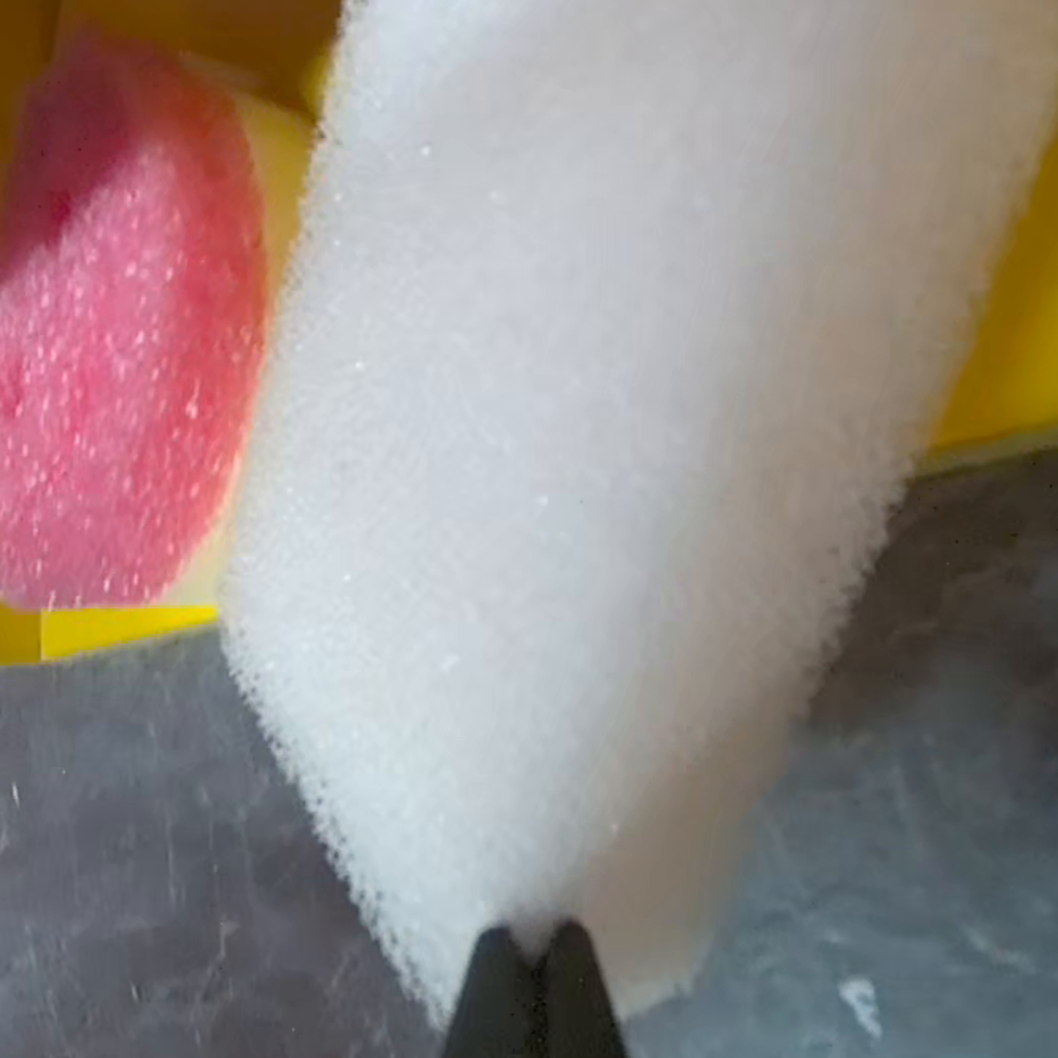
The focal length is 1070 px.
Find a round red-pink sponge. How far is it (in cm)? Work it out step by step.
Location: (118, 343)
Edge pixels: (56, 611), (180, 56)
Size in pixels = sqrt((180 - 56)**2 + (611 - 56)**2) = 569 px
Real size ~ 9.6 cm
Distance from the camera = focal length * real size / size in pixels = 1070 * 9.6 / 569 = 18.1 cm
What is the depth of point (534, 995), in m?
0.083
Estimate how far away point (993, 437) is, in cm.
11.4
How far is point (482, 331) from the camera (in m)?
0.115
